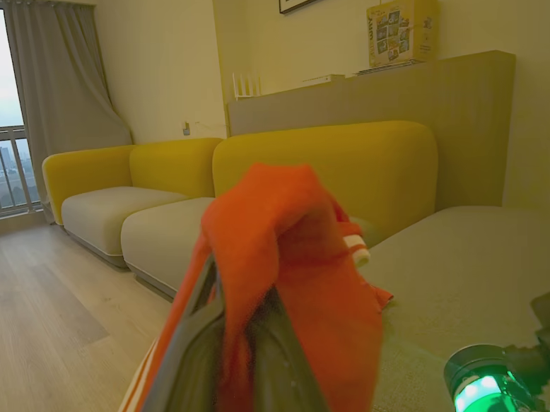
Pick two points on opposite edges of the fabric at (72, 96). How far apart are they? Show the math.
True size ≈ 78.7 cm
Edge pixels: (22, 107), (107, 90)
Apparent size = sqrt((107 - 22)^2 + (107 - 90)^2) = 87 px
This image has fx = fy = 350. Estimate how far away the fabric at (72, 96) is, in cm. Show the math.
Distance from the camera = focal length * true size / apparent size = 350 * 78.7 / 87 = 316.6 cm
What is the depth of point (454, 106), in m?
1.250
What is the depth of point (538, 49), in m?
1.178
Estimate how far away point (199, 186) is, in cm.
214.5
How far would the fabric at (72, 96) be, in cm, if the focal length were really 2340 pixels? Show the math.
Distance from the camera = focal length * true size / apparent size = 2340 * 78.7 / 87 = 2116.8 cm
